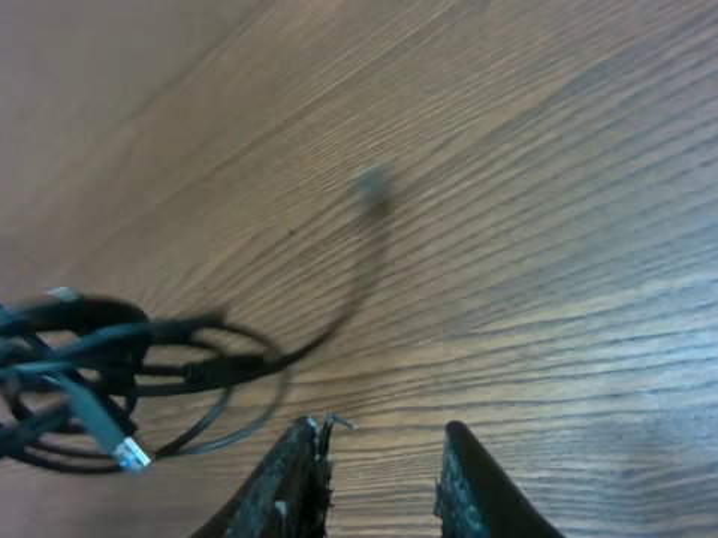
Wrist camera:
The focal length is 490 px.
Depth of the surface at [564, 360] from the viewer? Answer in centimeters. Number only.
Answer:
21.6
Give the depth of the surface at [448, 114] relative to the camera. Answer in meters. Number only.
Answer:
0.298
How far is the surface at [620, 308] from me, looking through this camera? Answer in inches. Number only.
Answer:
8.1
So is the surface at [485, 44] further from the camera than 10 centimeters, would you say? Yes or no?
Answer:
Yes.
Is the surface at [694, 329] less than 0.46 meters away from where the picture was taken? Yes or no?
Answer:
Yes.
